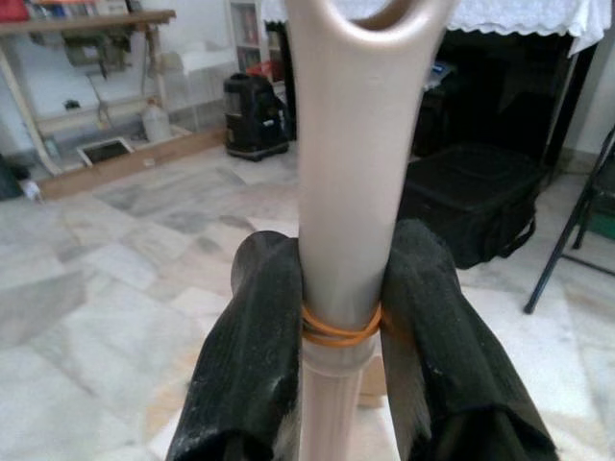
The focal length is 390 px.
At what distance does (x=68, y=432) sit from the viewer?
873 mm

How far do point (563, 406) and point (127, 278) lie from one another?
1.248 m

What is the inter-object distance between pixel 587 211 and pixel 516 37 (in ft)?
1.935

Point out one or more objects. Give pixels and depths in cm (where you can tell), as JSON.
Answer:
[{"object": "orange rubber band", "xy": [339, 331]}, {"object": "beige broom handle", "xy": [346, 192], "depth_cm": 7.6}, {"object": "bag", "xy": [471, 198]}]

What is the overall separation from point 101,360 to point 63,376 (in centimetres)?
8.8

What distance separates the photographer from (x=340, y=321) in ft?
0.302

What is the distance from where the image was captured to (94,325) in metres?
1.105

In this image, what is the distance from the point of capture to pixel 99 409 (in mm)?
910

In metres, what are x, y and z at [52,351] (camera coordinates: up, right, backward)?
(-0.327, -0.687, -1.038)

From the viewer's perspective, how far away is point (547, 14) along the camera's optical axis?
45.46 inches

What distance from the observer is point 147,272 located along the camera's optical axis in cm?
128.3

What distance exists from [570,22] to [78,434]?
5.446 feet

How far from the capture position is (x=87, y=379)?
969 mm

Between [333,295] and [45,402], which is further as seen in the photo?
[45,402]

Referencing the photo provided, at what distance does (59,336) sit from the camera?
3.537 ft

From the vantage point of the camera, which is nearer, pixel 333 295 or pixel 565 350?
pixel 333 295

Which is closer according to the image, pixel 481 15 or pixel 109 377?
pixel 109 377

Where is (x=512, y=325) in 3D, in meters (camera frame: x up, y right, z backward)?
(-0.254, 0.539, -1.032)
